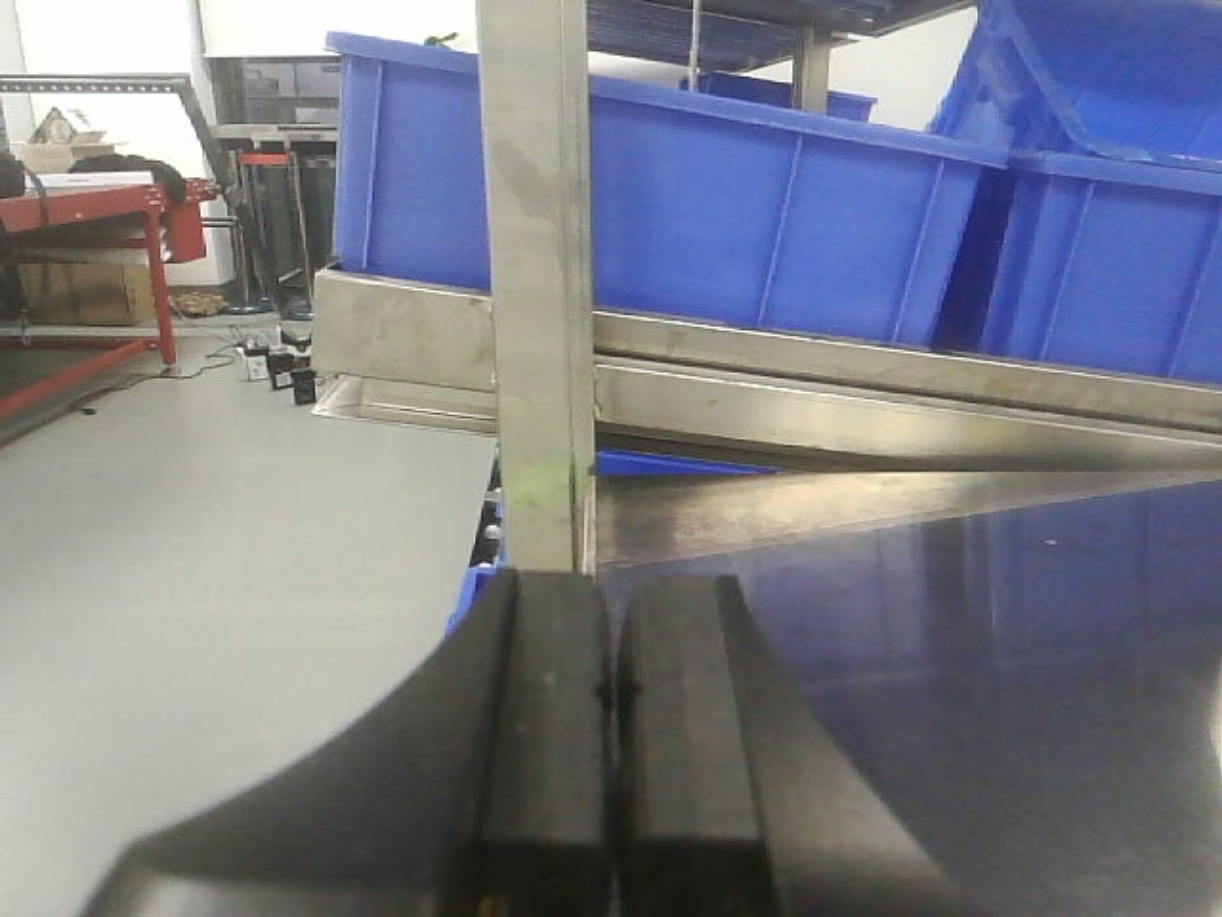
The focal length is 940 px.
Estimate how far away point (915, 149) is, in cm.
64.5
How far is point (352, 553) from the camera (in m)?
2.137
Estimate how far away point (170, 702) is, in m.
1.577
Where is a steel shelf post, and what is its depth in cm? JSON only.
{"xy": [539, 287], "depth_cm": 58.0}
